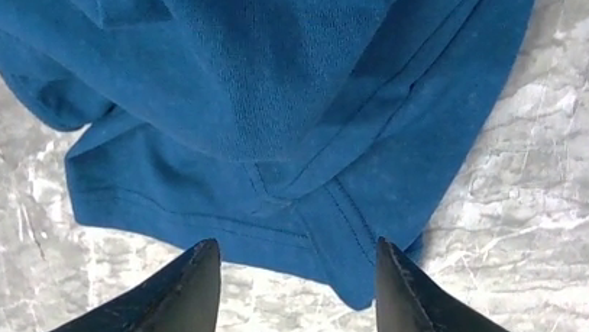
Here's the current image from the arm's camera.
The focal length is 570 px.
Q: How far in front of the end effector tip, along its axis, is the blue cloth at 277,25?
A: 0.045 m forward.
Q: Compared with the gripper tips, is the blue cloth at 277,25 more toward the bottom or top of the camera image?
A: Top.
